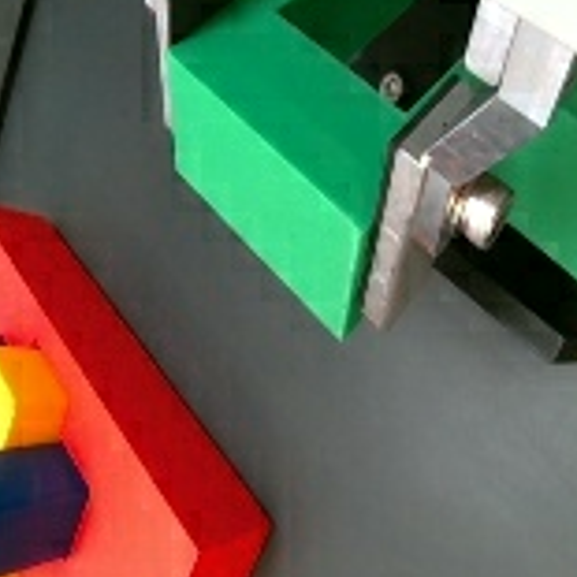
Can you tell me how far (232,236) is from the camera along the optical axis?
0.971 feet

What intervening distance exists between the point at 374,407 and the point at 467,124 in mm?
151

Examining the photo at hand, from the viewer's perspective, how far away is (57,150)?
0.39 meters

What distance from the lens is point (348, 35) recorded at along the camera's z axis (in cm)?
19.0

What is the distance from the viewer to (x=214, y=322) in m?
0.30

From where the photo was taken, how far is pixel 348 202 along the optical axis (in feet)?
0.42

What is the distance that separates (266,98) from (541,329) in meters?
0.09

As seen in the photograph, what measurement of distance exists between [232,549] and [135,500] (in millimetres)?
45

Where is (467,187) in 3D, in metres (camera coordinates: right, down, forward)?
(0.034, -0.014, 0.114)

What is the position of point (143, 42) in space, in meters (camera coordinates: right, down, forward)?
(-0.086, -0.110, 0.343)

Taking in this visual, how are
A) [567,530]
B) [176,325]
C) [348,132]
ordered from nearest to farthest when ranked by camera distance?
[348,132], [567,530], [176,325]

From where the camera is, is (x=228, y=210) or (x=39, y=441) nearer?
(x=228, y=210)

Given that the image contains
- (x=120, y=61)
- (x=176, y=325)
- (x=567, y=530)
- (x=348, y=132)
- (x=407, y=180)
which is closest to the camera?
(x=407, y=180)

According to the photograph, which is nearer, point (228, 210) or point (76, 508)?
point (228, 210)

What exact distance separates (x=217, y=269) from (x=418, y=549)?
0.14 m

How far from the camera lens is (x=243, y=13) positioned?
0.16 m

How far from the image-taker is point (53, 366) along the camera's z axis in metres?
0.29

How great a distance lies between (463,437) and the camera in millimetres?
226

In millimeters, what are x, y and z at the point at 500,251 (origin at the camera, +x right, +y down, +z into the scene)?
(76, -10, 215)

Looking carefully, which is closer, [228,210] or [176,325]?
[228,210]

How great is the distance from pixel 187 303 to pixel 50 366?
7.5cm

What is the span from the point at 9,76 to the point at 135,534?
30.8cm

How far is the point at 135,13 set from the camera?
0.35 m
